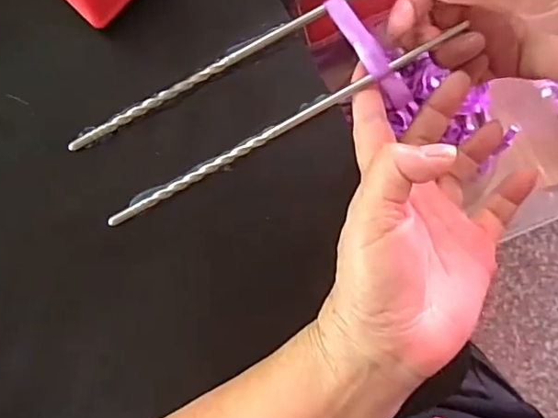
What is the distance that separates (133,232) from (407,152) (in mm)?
163

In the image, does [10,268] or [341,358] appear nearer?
[341,358]

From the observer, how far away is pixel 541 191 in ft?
2.571

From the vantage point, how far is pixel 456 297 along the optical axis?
0.266m

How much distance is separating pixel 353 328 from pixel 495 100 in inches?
24.91

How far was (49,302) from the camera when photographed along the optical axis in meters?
0.312

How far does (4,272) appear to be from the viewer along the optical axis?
0.316m

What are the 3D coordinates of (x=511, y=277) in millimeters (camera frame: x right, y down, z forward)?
(434, 129, 1073)

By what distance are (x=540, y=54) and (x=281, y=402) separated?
0.235 metres

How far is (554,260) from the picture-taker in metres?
1.068

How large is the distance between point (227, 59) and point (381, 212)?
127mm

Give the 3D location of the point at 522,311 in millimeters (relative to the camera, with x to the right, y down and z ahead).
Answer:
(454, 193, 1077)

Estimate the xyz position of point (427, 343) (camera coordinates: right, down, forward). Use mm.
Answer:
(65, 59, 248)

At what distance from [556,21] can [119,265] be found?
0.263 metres

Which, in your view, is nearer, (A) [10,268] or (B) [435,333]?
(B) [435,333]

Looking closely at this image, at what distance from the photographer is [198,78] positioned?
0.967 ft

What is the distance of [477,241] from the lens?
28.4 cm

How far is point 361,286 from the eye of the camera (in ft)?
0.788

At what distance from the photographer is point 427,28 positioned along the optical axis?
11.86 inches

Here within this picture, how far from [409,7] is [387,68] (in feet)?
0.125
